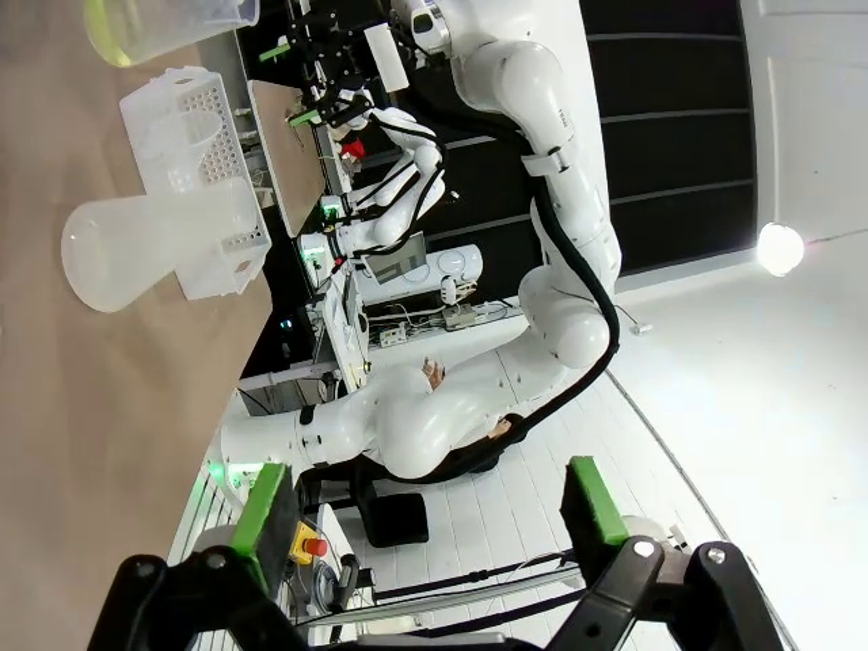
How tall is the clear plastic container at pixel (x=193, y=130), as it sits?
8.1 centimeters
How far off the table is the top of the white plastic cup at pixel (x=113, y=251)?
16.6 centimeters
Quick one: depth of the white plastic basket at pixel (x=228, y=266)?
54.0 centimeters
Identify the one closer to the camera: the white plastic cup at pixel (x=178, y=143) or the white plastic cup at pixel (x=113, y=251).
the white plastic cup at pixel (x=113, y=251)
